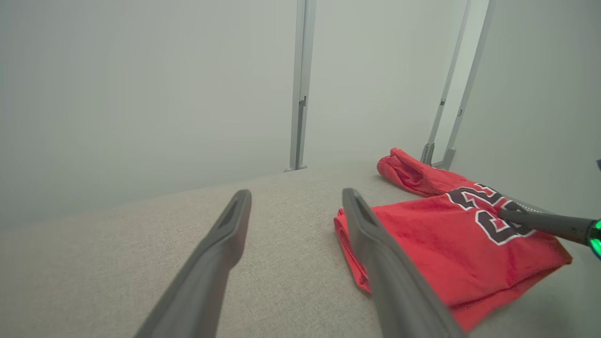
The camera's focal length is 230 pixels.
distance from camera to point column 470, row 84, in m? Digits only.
1.173
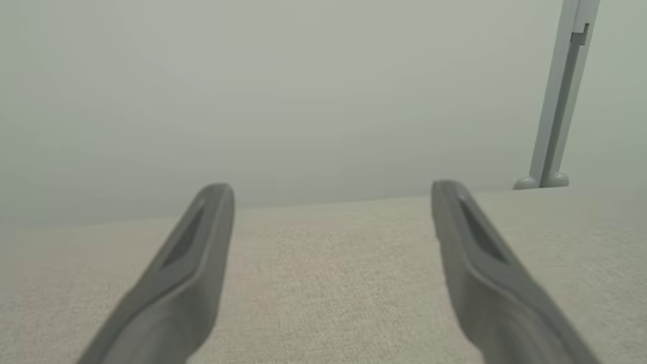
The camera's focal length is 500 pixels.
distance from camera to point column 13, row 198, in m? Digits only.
0.706
